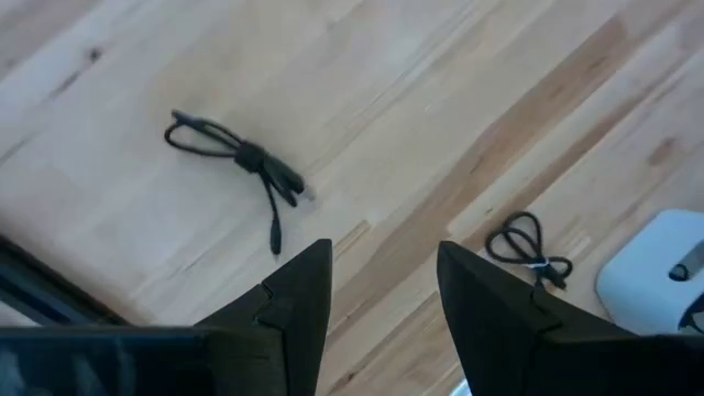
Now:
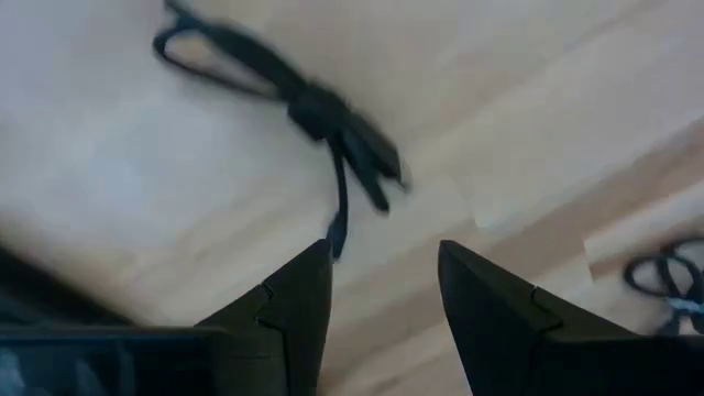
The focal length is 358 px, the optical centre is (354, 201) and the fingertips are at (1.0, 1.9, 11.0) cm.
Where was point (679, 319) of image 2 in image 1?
[540, 280]
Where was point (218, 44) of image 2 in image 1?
[197, 130]
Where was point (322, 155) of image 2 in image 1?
[256, 183]
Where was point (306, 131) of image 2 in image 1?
[244, 169]
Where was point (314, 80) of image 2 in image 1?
[245, 140]
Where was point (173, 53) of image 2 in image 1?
[173, 139]
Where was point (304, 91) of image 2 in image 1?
[240, 146]
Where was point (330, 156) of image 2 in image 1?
[262, 184]
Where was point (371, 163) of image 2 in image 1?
[287, 184]
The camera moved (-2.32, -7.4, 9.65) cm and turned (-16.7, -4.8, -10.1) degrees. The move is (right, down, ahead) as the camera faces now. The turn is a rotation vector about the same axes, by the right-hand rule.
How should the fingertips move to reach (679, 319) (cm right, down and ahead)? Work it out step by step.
Match in image 1: (540, 280)
Lens distortion: small
Corrected for the turn = (540, 280) rotated by (16.7, 4.8, 10.1) degrees = (564, 210)
Disparity in x = 564 - 679 = -115 px
Pixels from centre = 564 - 354 = 210 px
Depth = (focal length * move right - pixels from centre * move ahead) / disparity = (358 * (-2.32) - 210 * 9.65) / (-115) = (-830.56 - 2026.5) / (-115) = -2857.06 / (-115) = 24.8 cm
Right of the camera ≈ 22.8 cm
Down from the camera ≈ 8.4 cm
From the fingertips = (right, down, depth) - fingertips = (22.8, 8.4, 24.8) - (1.0, 1.9, 11.0) = (21.8, 6.5, 13.8) cm
Between the fingers? no
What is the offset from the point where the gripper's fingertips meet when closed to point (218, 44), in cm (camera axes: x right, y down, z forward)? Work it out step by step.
Match in image 1: (197, 130)
Lens distortion: small
Corrected for the turn = (197, 130) rotated by (16.7, 4.8, 10.1) degrees = (241, -11)
Disparity in y = -11 - 44 = -55 px
Pixels from centre = -11 - 201 = -212 px
Depth = (focal length * move down - pixels from centre * move ahead) / disparity = (358 * (-7.4) - (-212) * 9.65) / (-55) = (-2649.2 - (-2045.8)) / (-55) = -603.4 / (-55) = 11.0 cm
Right of the camera = (x - centre x) * depth / focal length = (218 - 354) * 11.0 / 358 = -4.2 cm
Down from the camera = (y - centre y) * depth / focal length = (44 - 201) * 11.0 / 358 = -4.8 cm
From the fingertips = (right, down, depth) - fingertips = (-4.2, -4.8, 11.0) - (1.0, 1.9, 11.0) = (-5.2, -6.7, 0.0) cm
Between the fingers? no
